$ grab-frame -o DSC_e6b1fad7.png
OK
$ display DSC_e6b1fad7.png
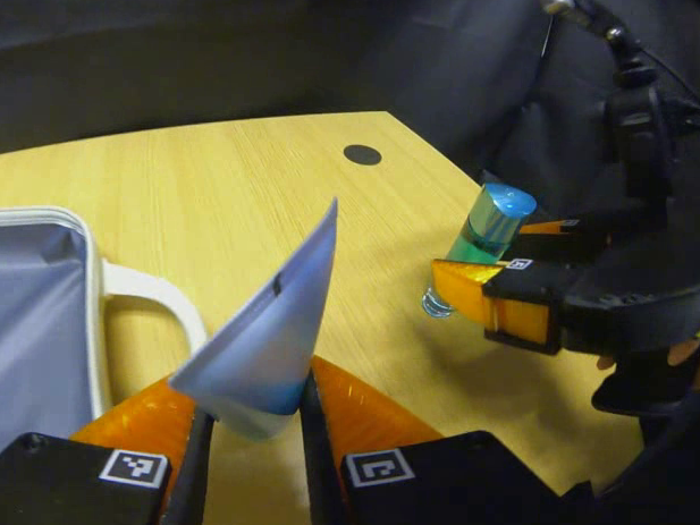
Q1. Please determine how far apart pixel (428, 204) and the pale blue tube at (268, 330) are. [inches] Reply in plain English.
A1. Straight line: 15.3in.

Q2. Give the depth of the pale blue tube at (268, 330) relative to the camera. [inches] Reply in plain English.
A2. Maybe 3.7in.

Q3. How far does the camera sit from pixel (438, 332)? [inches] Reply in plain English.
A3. Depth: 12.5in.

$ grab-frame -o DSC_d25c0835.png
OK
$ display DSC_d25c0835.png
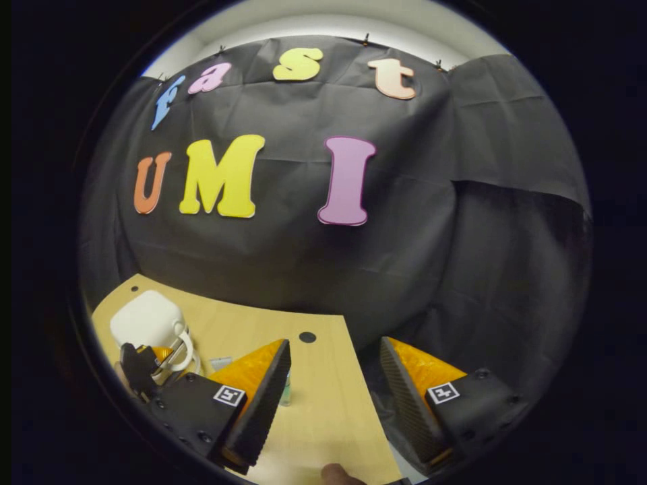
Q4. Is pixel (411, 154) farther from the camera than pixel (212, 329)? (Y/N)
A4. Y

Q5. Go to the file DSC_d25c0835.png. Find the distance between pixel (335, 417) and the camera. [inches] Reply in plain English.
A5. Estimated at 12.8in.

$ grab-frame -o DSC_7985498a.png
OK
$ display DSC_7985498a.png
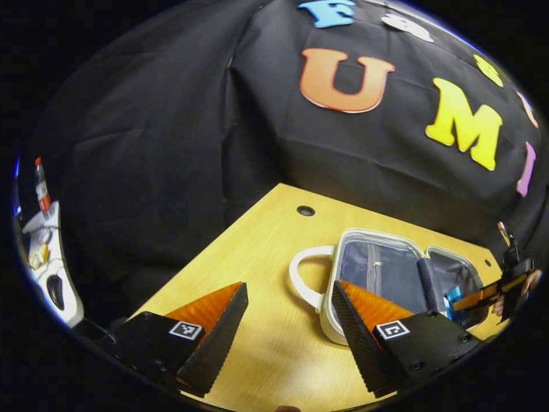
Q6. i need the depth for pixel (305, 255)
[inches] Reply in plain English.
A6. Estimated at 10.9in.

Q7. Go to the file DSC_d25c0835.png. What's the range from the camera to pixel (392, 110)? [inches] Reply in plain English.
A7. 25.2in from the camera.

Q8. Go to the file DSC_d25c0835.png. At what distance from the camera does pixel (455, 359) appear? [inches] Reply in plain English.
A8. That's 26.2in.

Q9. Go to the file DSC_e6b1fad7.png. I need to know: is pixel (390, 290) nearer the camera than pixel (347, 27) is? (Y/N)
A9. Y

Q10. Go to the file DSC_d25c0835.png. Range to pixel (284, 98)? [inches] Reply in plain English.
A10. 24.6in, roughly.

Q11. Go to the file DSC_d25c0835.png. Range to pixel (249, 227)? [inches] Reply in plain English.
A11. That's 27.3in.

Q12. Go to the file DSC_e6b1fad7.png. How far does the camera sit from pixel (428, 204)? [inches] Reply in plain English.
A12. The depth is 17.6in.

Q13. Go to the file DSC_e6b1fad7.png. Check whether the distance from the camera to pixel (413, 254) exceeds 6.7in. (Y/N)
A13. Y

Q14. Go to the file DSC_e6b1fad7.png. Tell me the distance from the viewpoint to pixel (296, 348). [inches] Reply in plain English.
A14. Depth: 4.4in.

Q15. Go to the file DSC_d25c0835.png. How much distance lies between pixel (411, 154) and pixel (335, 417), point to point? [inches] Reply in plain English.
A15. Just about 36.0in.

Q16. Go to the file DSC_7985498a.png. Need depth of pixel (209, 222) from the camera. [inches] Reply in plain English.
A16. I'd say 25.7in.

